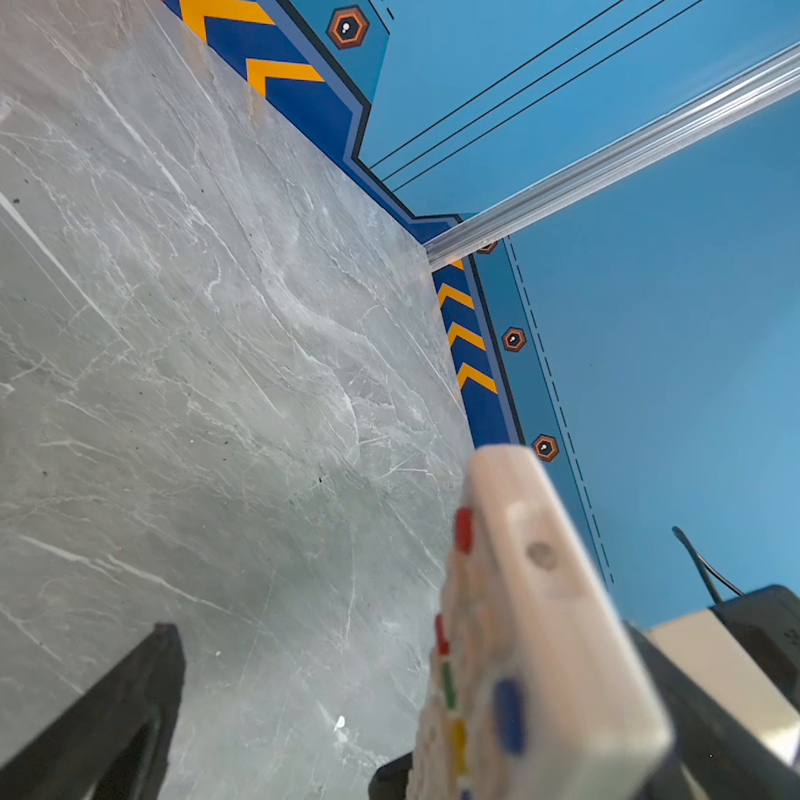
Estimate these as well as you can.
Q: For a loop over y counting down from height-1 in top-left-origin pixel coordinates, which is reached first, the red button at (462,512) or the long white plastic remote control at (542,718)?
A: the long white plastic remote control
Q: To slide the long white plastic remote control at (542,718) toward the centre of the photo, which side of it should you push on, left or right?
A: right
